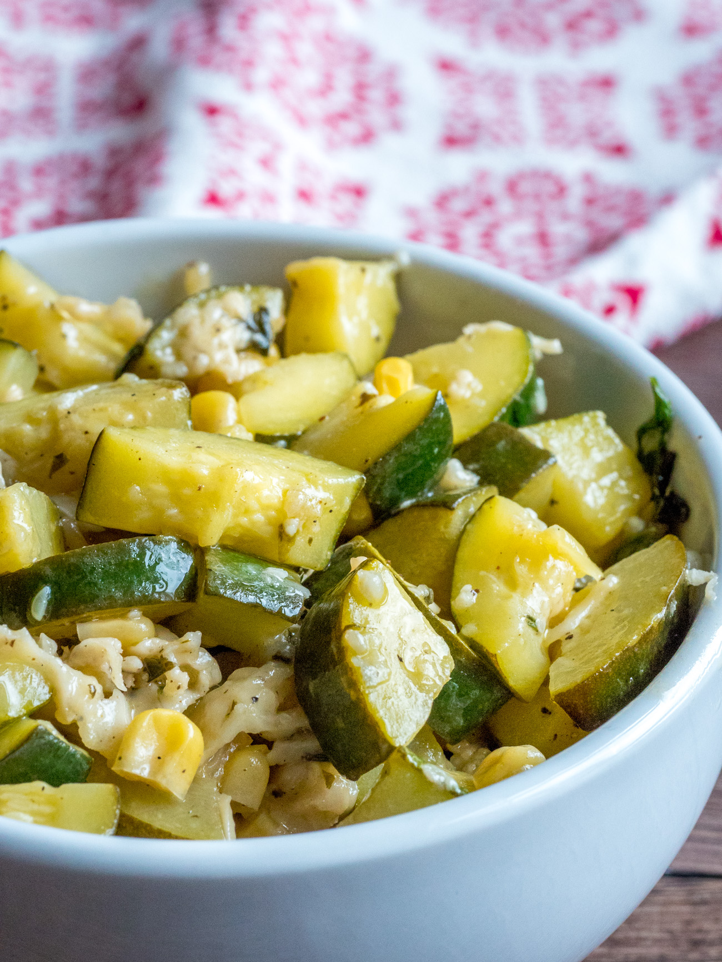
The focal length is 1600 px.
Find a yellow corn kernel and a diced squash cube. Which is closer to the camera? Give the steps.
Yellow corn kernel: at (161, 750), depth ≈ 19.0 cm
Diced squash cube: at (515, 588), depth ≈ 21.1 cm
Compare the depths: 19.0 < 21.1
Closer: yellow corn kernel
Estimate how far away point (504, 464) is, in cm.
23.3
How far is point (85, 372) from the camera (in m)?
0.253
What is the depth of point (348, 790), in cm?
19.5
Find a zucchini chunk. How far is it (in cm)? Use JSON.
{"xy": [219, 493], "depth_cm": 20.4}
